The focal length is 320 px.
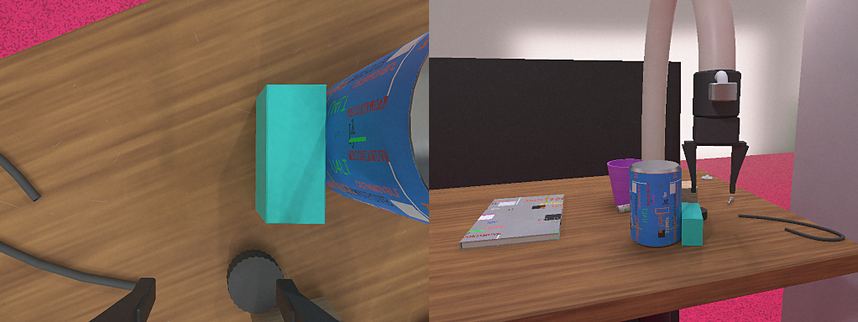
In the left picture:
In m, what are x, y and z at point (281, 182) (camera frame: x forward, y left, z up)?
(0.154, -0.032, -0.010)

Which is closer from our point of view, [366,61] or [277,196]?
[277,196]

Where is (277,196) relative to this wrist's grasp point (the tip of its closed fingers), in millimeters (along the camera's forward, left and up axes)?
(7, -30, 42)

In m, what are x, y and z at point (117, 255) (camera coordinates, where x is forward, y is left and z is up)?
(0.196, 0.059, -0.057)

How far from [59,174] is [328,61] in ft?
0.576

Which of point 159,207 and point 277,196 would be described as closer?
point 277,196

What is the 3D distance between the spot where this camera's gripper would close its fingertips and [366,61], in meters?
0.155

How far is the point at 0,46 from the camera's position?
1055 millimetres

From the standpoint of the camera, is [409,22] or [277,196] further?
[409,22]

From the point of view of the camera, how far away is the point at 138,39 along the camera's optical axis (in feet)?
0.632

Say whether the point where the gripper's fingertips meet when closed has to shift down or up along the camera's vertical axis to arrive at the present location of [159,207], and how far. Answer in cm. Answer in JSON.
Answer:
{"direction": "up", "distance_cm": 3.1}

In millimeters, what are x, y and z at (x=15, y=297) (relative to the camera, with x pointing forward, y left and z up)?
(196, 121, -83)

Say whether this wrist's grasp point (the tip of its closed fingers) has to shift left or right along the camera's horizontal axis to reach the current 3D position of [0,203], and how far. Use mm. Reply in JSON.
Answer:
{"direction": "left", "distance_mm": 130}

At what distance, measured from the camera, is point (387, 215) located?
0.640 feet

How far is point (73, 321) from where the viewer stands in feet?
0.645

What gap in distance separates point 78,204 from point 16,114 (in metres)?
0.065

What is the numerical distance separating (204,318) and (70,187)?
11.3cm

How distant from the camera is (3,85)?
19.3cm

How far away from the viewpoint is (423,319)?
197mm

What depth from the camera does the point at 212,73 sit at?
0.193 meters

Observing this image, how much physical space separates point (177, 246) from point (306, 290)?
8.3 centimetres

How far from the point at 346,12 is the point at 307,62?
0.038 meters

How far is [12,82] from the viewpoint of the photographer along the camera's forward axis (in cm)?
19.3

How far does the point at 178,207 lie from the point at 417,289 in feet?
0.505

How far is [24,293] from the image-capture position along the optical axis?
196mm
